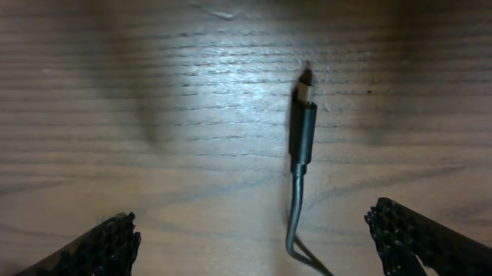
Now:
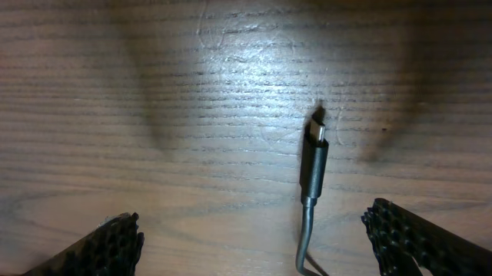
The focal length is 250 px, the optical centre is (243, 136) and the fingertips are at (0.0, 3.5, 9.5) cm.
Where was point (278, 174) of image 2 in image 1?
[265, 147]
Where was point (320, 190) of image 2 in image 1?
[309, 155]
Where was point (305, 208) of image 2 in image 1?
[295, 178]
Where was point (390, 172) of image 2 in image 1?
[375, 140]
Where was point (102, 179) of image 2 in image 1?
[77, 165]
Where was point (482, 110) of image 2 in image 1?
[459, 67]
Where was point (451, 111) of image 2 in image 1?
[431, 69]
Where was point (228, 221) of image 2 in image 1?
[215, 206]
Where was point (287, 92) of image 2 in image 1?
[273, 53]
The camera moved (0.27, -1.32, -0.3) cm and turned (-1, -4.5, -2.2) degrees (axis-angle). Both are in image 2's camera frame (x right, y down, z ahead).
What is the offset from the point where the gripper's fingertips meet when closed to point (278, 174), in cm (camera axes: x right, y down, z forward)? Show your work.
Match in image 1: (265, 147)
Lens distortion: small
Without the rotation = (265, 147) rotated by (1, 4.5, 2.2) degrees = (285, 144)
Parallax in y = 144 - 174 = -30 px
Pixels from centre = 144 - 136 = 8 px
Depth = (focal length · move down - pixels from centre · move ahead) / parallax = (250 · (-1.32) - 8 · (-0.3)) / (-30) = (-330 - (-2.4)) / (-30) = -327.6 / (-30) = 10.9 cm
Right of the camera = (x - centre x) · depth / focal length = (278 - 243) · 10.9 / 250 = 1.5 cm
Down from the camera = (y - centre y) · depth / focal length = (174 - 136) · 10.9 / 250 = 1.7 cm
Offset = (right, down, depth) - fingertips = (1.5, 1.7, 10.9) - (0.0, 3.5, 9.5) = (1.5, -1.8, 1.4) cm
Would the fingertips close on that exact spot? no
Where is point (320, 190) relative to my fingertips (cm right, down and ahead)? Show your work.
Match in image 1: (309, 155)
Lens distortion: small
Without the rotation = (309, 155) rotated by (1, 4.5, 2.2) degrees = (330, 154)
Parallax in y = 154 - 190 = -36 px
Pixels from centre = 154 - 136 = 18 px
Depth = (focal length · move down - pixels from centre · move ahead) / parallax = (250 · (-1.32) - 18 · (-0.3)) / (-36) = (-330 - (-5.4)) / (-36) = -324.6 / (-36) = 9.0 cm
Right of the camera = (x - centre x) · depth / focal length = (320 - 243) · 9.0 / 250 = 2.8 cm
Down from the camera = (y - centre y) · depth / focal length = (190 - 136) · 9.0 / 250 = 1.9 cm
Offset = (right, down, depth) - fingertips = (2.8, 1.9, 9.0) - (0.0, 3.5, 9.5) = (2.8, -1.6, -0.5) cm
Would the fingertips close on that exact spot? maybe
